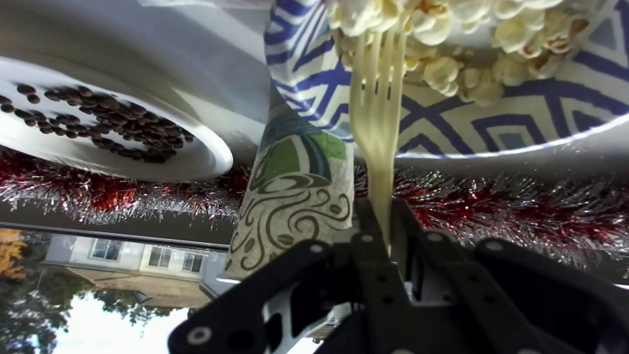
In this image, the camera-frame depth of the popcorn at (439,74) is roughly 17cm.
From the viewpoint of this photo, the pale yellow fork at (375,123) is 16cm away.
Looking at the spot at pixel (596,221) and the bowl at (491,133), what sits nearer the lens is the bowl at (491,133).
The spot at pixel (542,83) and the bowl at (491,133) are 3cm apart.
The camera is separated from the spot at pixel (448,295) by 10cm.
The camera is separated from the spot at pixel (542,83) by 16cm.
